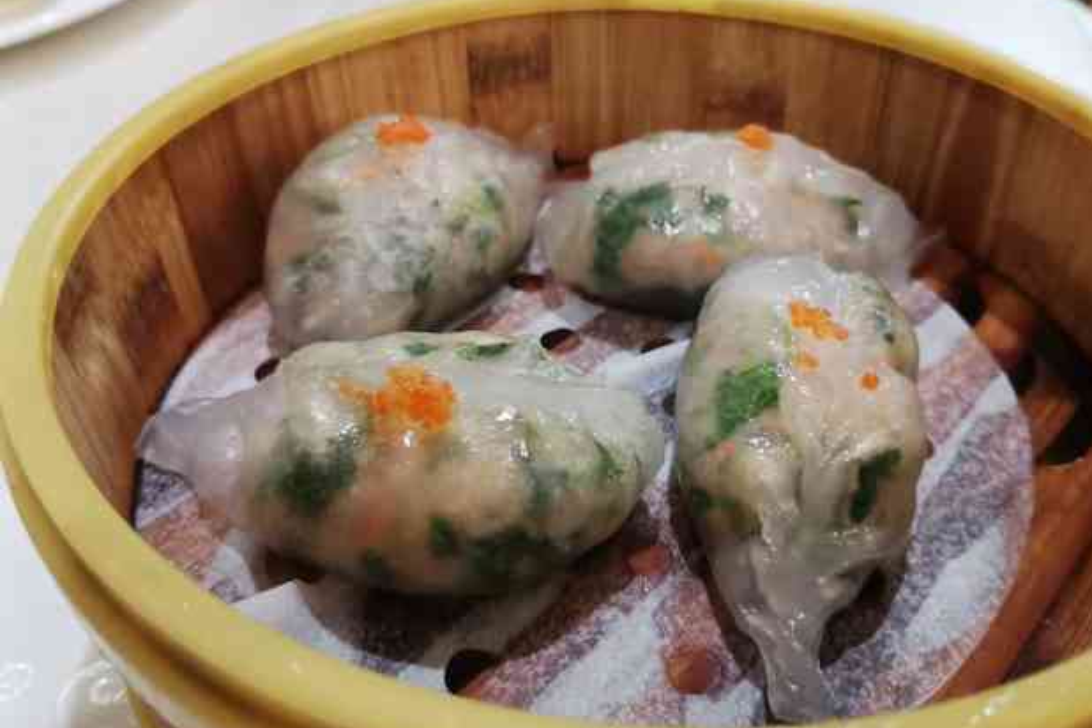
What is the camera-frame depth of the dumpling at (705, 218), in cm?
16.6
